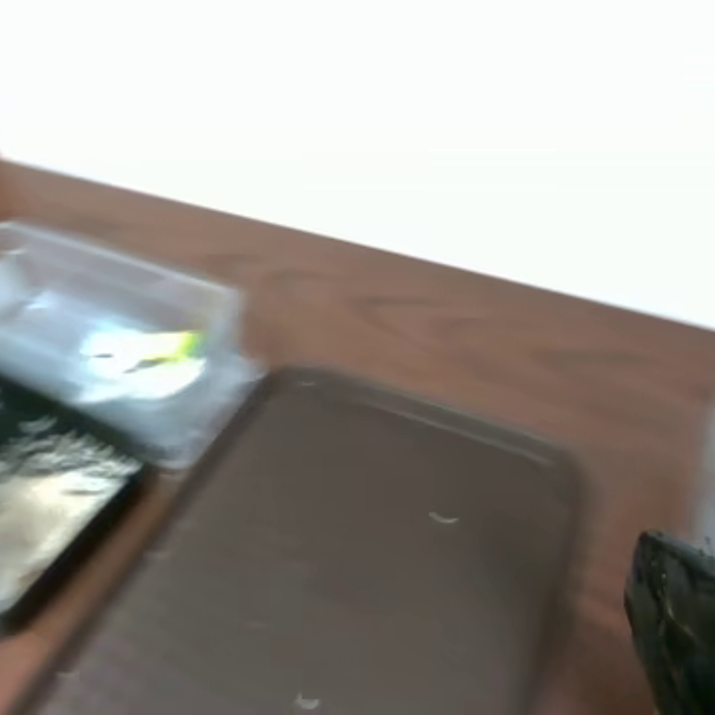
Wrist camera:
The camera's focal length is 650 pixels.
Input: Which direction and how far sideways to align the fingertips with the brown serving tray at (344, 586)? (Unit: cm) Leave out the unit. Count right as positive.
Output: 3.3
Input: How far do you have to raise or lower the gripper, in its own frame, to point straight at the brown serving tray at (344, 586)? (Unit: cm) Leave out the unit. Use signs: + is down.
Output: 27.6
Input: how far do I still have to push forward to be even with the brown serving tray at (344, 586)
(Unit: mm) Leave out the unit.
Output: 283
